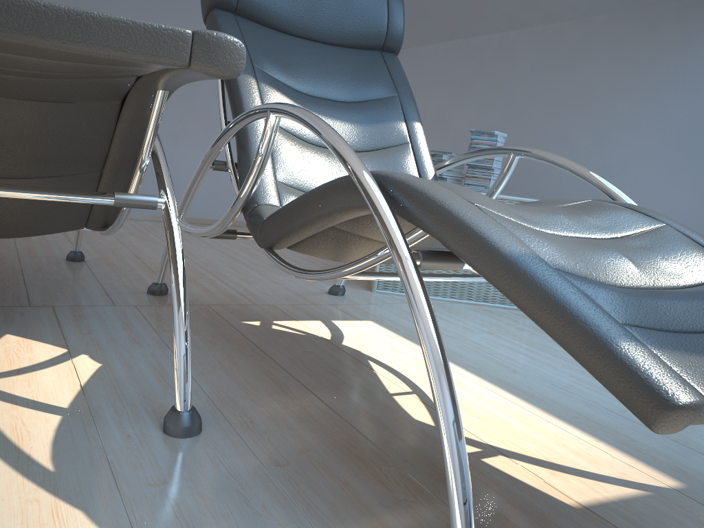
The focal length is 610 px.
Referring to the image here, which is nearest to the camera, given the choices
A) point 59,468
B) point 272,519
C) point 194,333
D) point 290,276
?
point 272,519

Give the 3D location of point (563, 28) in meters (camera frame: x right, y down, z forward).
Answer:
(1.19, -1.33, 3.44)

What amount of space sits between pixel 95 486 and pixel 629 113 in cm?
299

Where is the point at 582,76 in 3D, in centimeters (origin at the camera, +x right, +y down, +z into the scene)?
(126, -102, 332)

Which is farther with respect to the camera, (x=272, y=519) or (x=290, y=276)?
(x=290, y=276)

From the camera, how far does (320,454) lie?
3.85 ft

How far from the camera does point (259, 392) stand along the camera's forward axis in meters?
1.44

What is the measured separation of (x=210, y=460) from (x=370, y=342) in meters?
0.95

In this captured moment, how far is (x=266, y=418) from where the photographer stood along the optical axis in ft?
4.27

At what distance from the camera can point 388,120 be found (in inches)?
79.6

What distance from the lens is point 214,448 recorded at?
1.14m

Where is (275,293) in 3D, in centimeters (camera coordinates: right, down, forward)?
(-32, 12, 251)

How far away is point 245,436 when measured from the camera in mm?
1205

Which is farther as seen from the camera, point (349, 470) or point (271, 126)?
point (271, 126)

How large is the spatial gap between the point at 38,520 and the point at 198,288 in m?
1.58

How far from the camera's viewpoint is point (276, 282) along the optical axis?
8.94 ft

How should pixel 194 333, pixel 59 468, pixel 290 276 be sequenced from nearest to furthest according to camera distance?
pixel 59 468
pixel 194 333
pixel 290 276

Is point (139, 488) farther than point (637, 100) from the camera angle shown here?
No

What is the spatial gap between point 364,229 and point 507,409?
0.60 metres

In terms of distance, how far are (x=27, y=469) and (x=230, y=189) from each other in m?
3.67

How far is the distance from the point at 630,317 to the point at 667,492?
0.60 m

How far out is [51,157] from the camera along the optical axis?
135 centimetres

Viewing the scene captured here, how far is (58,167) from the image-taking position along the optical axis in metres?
1.39
